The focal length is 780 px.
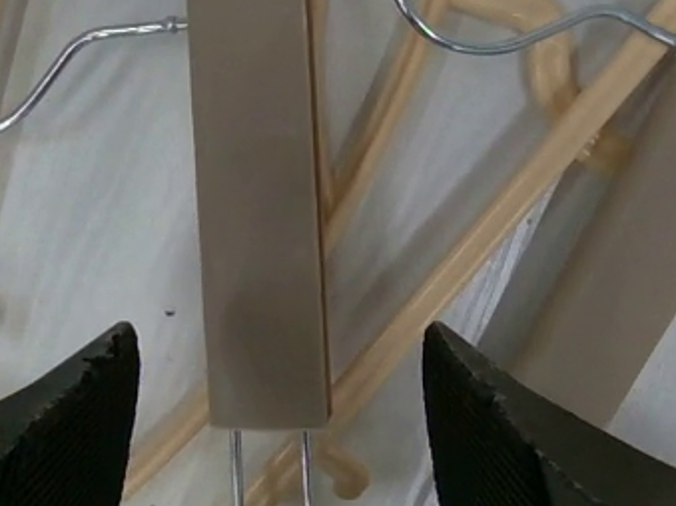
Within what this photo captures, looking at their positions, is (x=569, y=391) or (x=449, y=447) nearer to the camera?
(x=449, y=447)

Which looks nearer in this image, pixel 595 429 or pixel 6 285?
pixel 595 429

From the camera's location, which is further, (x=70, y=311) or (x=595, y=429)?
(x=70, y=311)

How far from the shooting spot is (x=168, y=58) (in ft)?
0.641

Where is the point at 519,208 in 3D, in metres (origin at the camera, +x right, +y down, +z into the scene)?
(0.043, -0.011, 0.188)

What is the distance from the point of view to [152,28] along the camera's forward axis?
19.4cm

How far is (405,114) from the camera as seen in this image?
199mm

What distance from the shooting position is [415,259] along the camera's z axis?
20.4 cm

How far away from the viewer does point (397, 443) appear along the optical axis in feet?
0.696

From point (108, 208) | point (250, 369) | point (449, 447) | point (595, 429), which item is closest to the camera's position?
point (595, 429)

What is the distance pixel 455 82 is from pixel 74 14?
9.8 cm

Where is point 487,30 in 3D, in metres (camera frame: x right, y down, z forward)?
(0.037, -0.055, 0.194)

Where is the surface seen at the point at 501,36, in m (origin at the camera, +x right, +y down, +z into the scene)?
(0.040, -0.054, 0.195)

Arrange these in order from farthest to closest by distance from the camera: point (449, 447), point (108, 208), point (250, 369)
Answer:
point (108, 208)
point (250, 369)
point (449, 447)

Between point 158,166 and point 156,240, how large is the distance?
0.019 m

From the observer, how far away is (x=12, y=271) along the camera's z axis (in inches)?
7.98

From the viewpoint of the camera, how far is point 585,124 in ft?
0.605

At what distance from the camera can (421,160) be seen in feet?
0.658

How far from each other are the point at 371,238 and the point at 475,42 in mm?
55

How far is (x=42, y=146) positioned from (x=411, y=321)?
0.104m

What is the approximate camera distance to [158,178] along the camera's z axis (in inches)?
7.86

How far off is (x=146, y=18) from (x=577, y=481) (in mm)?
158
